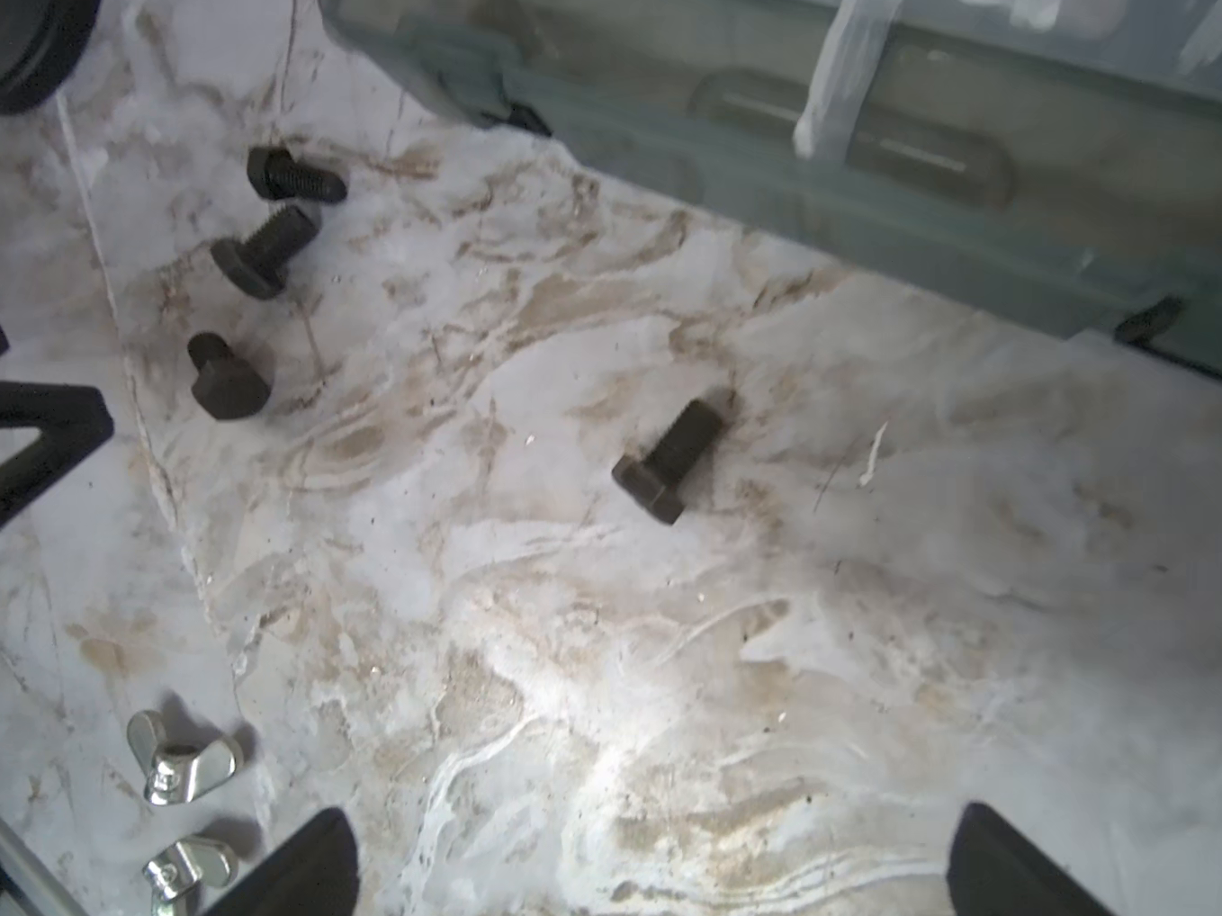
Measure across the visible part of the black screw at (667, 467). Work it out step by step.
True size ≈ 3.4 cm
Opposite edges: (637, 501), (717, 414)
Size in pixels = √((717 − 637)² + (501 − 414)²) = 118 px
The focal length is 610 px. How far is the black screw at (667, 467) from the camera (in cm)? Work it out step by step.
Depth = focal length × true size / size in pixels = 610 × 3.4 / 118 = 17.6 cm
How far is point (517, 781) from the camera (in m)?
0.204
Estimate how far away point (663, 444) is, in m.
0.178
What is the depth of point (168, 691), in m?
0.254
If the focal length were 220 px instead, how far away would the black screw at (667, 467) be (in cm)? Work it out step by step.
Depth = focal length × true size / size in pixels = 220 × 3.4 / 118 = 6.3 cm
